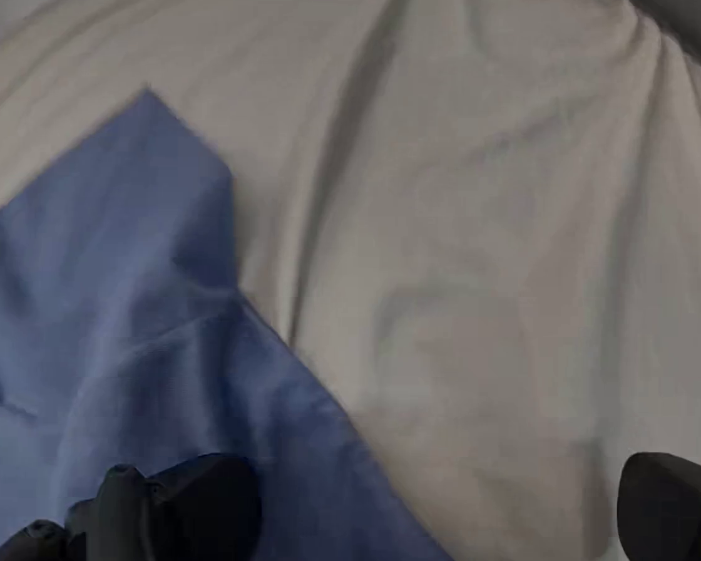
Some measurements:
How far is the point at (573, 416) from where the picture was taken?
Around 0.095 metres
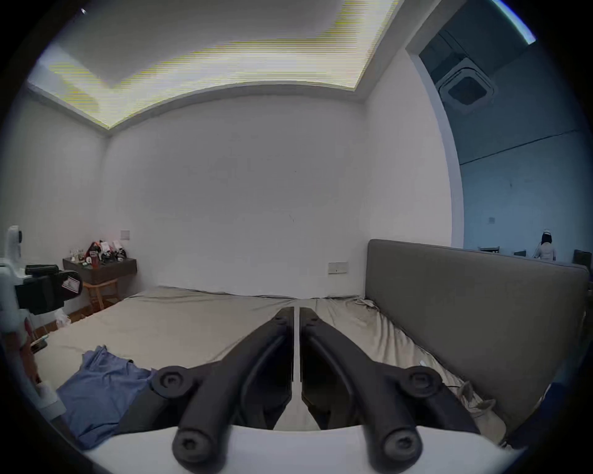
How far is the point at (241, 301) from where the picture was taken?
Around 1.258 metres
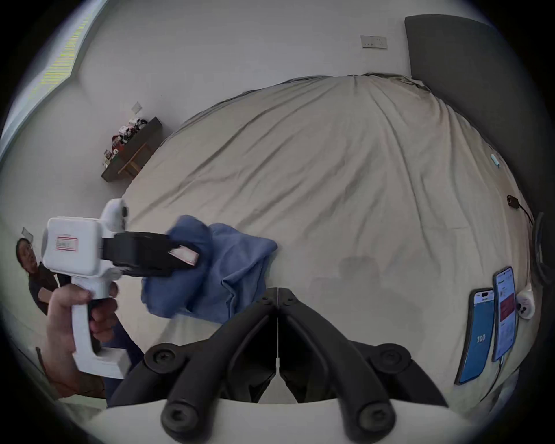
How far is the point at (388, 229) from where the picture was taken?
Around 0.210 metres
